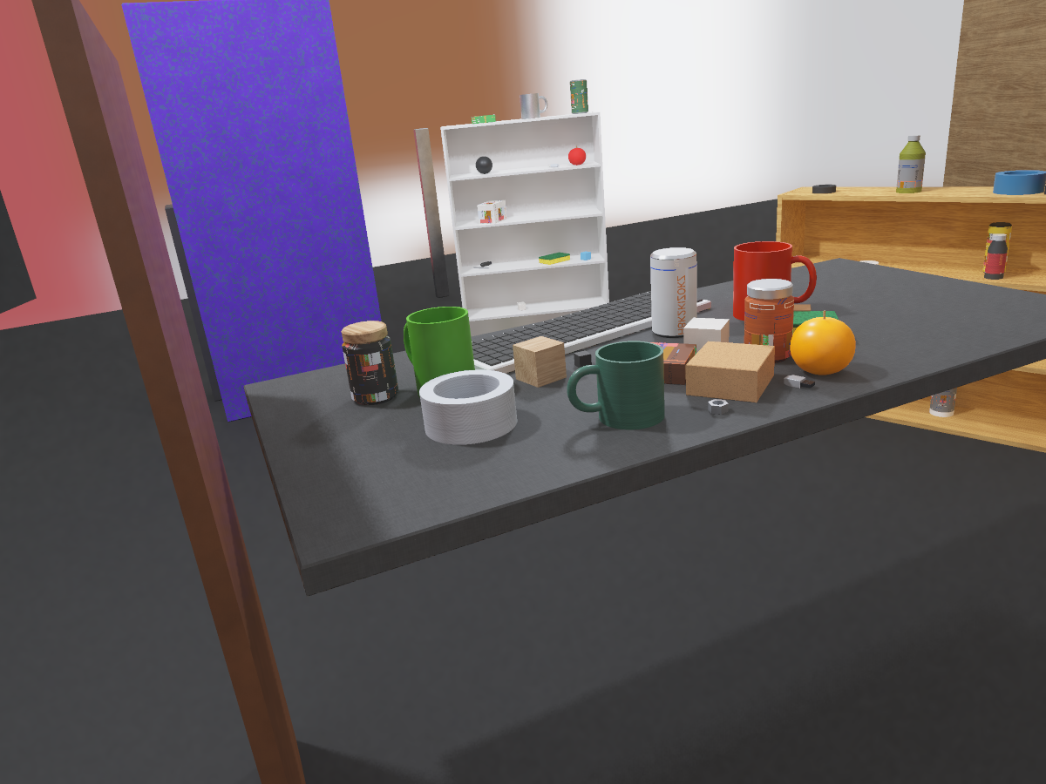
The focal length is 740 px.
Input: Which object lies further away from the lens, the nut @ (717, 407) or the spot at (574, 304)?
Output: spot at (574, 304)
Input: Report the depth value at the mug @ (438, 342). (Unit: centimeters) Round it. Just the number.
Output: 91
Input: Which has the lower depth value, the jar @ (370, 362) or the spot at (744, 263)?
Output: jar @ (370, 362)
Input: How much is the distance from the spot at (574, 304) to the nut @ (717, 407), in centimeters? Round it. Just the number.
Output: 233
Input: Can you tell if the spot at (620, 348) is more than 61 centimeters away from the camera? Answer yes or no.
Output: yes
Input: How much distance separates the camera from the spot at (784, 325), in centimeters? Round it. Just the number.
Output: 93
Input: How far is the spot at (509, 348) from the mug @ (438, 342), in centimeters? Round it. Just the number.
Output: 18
